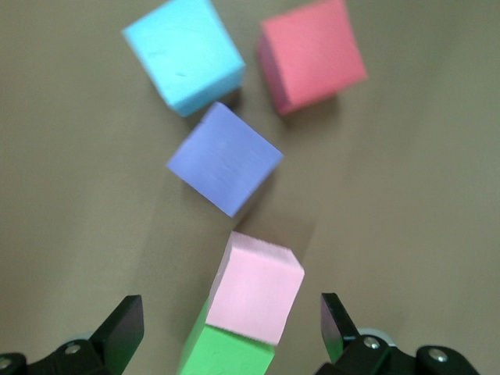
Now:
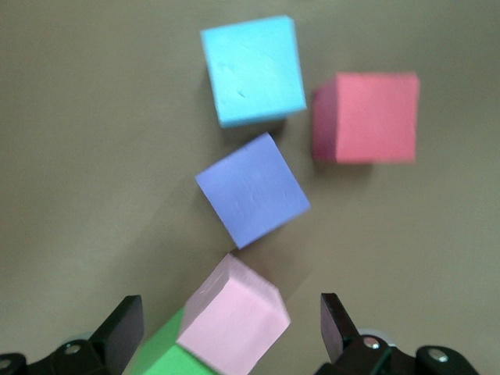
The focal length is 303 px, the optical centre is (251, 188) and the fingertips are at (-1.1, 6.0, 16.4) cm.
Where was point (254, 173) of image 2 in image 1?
[219, 142]
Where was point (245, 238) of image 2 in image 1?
[233, 206]
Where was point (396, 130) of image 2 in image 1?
[337, 53]
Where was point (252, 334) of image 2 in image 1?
[274, 295]
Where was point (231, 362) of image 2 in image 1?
[262, 327]
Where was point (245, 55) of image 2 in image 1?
[170, 37]
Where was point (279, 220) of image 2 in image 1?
[257, 178]
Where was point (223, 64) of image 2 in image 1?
[153, 53]
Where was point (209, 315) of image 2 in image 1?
[226, 289]
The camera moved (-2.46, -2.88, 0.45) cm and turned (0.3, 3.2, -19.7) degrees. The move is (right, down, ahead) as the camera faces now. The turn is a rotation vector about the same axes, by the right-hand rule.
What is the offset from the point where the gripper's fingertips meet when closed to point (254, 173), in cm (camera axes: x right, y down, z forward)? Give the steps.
In image 1: (219, 142)
Lens distortion: small
With the camera's turn undone = (219, 142) rotated by (-0.3, -3.2, 19.7) degrees = (219, 132)
Parallax in y = 132 - 173 = -41 px
Pixels from centre = 132 - 188 = -56 px
Depth = (focal length × move down - pixels from centre × move ahead) / parallax = (303 × (-2.88) - (-56) × 0.45) / (-41) = (-872.64 - (-25.2)) / (-41) = -847.44 / (-41) = 20.7 cm
Right of the camera = (x - centre x) × depth / focal length = (254 - 251) × 20.7 / 303 = 0.2 cm
Down from the camera = (y - centre y) × depth / focal length = (173 - 188) × 20.7 / 303 = -1.0 cm
From the fingertips = (right, down, depth) - fingertips = (0.2, -1.0, 20.7) - (-1.1, 6.0, 16.4) = (1.3, -7.0, 4.3) cm
If I closed now, would that point be between the fingertips? no
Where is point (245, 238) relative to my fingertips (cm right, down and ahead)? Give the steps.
In image 1: (233, 206)
Lens distortion: small
With the camera's turn undone = (233, 206) rotated by (-0.3, -3.2, 19.7) degrees = (211, 198)
Parallax in y = 198 - 238 = -40 px
Pixels from centre = 198 - 188 = 10 px
Depth = (focal length × move down - pixels from centre × move ahead) / parallax = (303 × (-2.88) - 10 × 0.45) / (-40) = (-872.64 - 4.5) / (-40) = -877.14 / (-40) = 21.9 cm
Right of the camera = (x - centre x) × depth / focal length = (245 - 251) × 21.9 / 303 = -0.4 cm
Down from the camera = (y - centre y) × depth / focal length = (238 - 188) × 21.9 / 303 = 3.6 cm
From the fingertips = (right, down, depth) - fingertips = (-0.4, 3.6, 21.9) - (-1.1, 6.0, 16.4) = (0.7, -2.4, 5.5) cm
If I closed now, would that point be between the fingertips? no
